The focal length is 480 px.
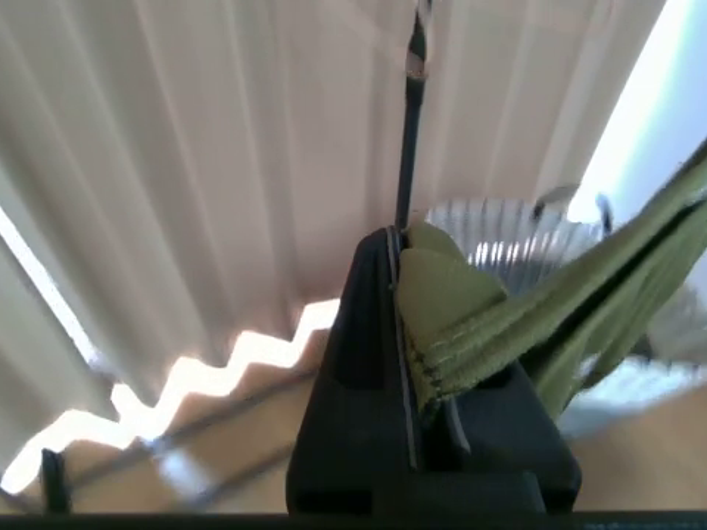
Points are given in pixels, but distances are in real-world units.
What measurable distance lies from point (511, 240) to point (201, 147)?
0.65 meters

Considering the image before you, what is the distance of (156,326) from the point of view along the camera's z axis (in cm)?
101.0

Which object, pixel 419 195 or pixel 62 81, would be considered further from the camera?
pixel 419 195

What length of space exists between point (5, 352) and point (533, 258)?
1.05 meters

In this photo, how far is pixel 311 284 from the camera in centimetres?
116.3

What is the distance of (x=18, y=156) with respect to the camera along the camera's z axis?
2.168 ft

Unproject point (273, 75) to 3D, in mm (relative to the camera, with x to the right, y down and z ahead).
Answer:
(-127, -298, 765)

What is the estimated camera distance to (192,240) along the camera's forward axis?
2.956 feet

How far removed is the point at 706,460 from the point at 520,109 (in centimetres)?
91.8

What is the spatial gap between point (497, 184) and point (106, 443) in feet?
3.65

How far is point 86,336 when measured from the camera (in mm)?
900

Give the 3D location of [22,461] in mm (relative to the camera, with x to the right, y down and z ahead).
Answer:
(-708, 422, 1050)

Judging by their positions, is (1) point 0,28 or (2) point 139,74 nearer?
(1) point 0,28

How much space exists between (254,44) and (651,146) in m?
1.08

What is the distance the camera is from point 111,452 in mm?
1088

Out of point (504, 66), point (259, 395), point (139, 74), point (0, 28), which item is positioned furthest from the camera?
point (259, 395)

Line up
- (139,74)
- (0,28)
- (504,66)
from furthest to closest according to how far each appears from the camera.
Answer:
(504,66)
(139,74)
(0,28)

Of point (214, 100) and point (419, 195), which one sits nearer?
point (214, 100)

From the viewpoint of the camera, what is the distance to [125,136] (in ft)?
2.27

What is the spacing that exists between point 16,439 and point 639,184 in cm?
163.7

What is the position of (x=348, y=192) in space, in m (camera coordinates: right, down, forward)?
(-0.012, -0.154, 1.018)

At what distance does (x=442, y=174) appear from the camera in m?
1.10

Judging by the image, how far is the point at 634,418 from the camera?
3.799 ft
